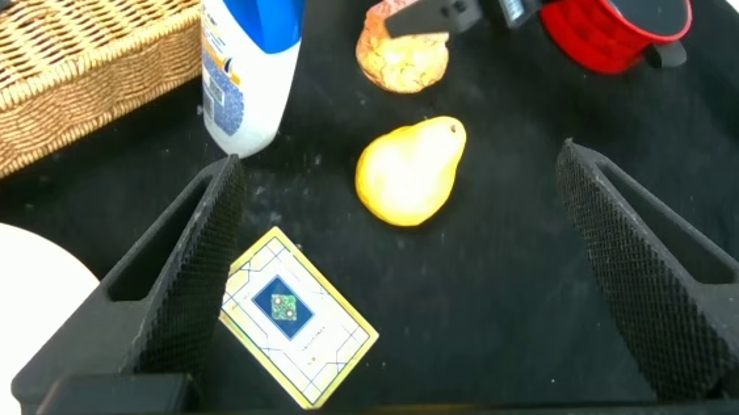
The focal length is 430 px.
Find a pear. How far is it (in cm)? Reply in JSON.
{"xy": [407, 164], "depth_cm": 27.7}
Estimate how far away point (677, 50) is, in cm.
41.7
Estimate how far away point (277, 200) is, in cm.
29.6
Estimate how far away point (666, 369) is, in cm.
7.9
